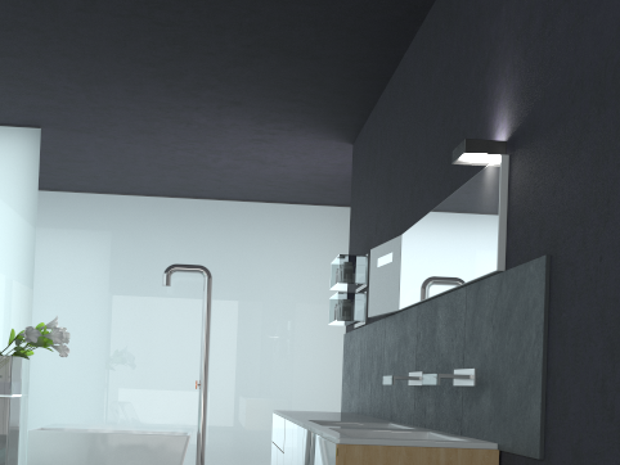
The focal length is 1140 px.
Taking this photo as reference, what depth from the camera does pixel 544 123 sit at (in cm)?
470

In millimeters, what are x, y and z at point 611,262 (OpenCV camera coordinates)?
(996, 100, 3769)

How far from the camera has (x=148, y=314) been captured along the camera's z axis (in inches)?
597

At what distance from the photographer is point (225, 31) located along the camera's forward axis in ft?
27.0

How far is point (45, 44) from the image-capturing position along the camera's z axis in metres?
8.73

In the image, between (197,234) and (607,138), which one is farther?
(197,234)

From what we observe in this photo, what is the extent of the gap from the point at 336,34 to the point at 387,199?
4.84 feet

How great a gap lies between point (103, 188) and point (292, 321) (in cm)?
303

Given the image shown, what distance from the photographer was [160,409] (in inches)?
591

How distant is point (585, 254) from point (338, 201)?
11184 mm

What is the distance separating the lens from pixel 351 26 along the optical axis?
800 cm

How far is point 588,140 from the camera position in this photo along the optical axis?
4.11 meters

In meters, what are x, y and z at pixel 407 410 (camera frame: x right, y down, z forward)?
(0.64, 1.17, 7.45)

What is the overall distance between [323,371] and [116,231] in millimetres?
3330

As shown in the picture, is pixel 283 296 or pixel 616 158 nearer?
pixel 616 158

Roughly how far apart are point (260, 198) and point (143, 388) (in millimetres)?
2964

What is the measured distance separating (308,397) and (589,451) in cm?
1148

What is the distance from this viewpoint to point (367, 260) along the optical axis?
9.98 m

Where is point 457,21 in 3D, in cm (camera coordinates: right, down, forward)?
(84, -120, 667)

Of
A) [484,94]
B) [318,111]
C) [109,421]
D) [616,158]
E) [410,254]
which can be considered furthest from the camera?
[109,421]

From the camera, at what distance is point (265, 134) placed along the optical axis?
1143cm

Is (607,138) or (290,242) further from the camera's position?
(290,242)

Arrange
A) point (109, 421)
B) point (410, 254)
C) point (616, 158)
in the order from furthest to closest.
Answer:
point (109, 421) > point (410, 254) > point (616, 158)
